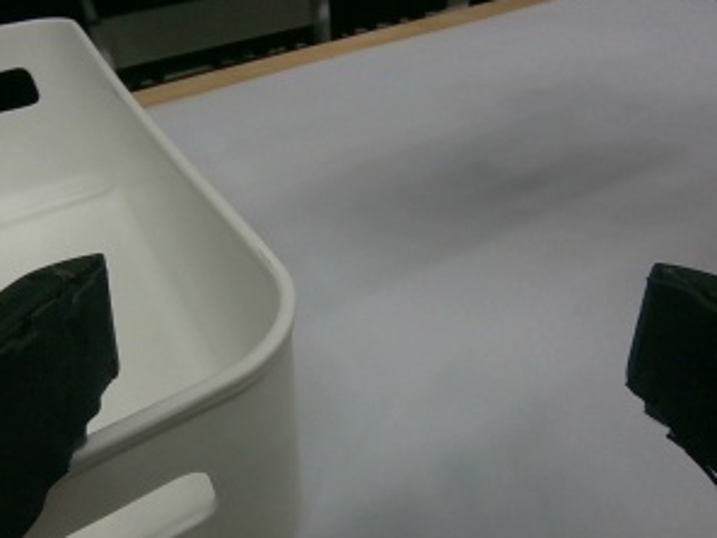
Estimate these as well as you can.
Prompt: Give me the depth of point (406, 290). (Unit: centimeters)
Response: It's about 24.0 centimeters away.

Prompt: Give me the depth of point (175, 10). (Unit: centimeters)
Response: It's about 163.9 centimeters away.

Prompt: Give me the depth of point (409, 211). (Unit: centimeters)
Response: It's about 28.9 centimeters away.

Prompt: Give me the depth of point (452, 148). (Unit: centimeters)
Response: It's about 34.1 centimeters away.

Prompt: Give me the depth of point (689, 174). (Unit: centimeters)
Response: It's about 31.1 centimeters away.

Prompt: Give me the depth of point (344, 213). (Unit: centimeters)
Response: It's about 28.8 centimeters away.

